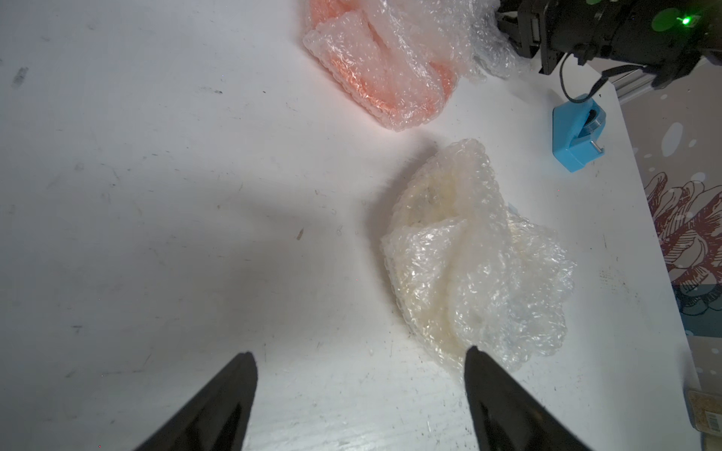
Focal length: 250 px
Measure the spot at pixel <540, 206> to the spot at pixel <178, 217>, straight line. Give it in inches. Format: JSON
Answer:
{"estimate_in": 14.5}
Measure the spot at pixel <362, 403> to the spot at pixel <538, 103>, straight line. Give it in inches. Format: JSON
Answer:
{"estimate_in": 17.2}
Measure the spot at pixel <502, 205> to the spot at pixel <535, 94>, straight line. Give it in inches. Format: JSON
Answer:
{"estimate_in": 12.0}
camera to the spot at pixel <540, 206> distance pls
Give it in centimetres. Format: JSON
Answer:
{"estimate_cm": 31.2}
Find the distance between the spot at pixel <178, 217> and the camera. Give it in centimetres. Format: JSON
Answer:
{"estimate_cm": 14.0}
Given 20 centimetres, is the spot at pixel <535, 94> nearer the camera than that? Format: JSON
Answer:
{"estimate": false}
